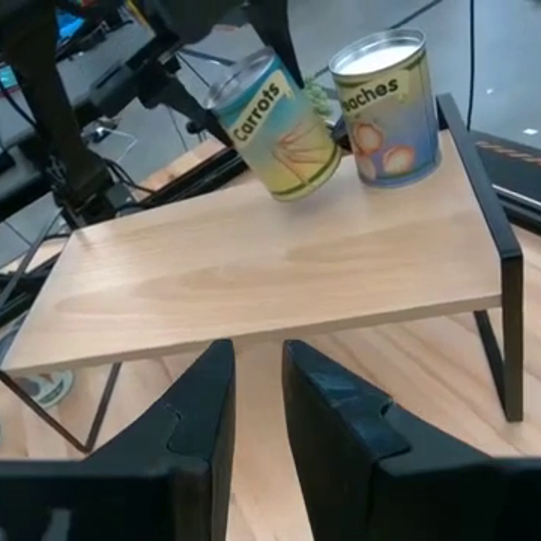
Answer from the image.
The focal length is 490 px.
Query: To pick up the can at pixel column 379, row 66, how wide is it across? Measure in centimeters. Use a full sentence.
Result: The width across the can at pixel column 379, row 66 works out to 6.2 centimeters.
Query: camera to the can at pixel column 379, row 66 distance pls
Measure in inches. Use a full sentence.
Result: Relative to the camera, the can at pixel column 379, row 66 sits at a depth of 12.9 inches.
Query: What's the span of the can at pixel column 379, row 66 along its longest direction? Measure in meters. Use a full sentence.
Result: The maximum extent of the can at pixel column 379, row 66 is roughly 0.115 meters.
